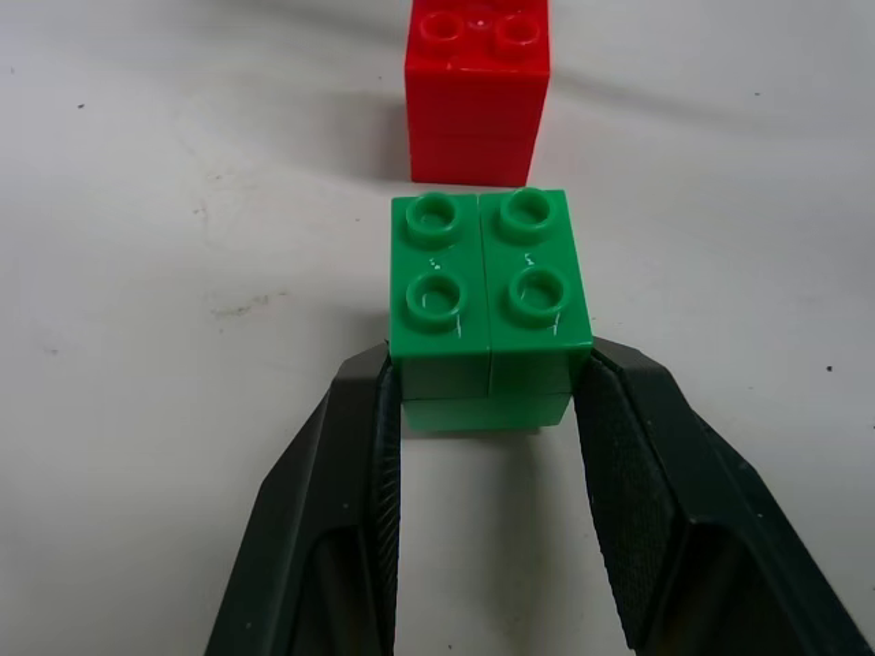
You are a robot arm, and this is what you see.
**Question:** How far is the green cube seen at (439, 313) from me, looking through this camera?
**Answer:** 9.1 cm

**Question:** Longest visible extent of the green cube seen at (439, 313)?
**Answer:** 3.8 cm

**Question:** To pick up the green cube seen at (439, 313), how wide is it across?
**Answer:** 1.6 cm

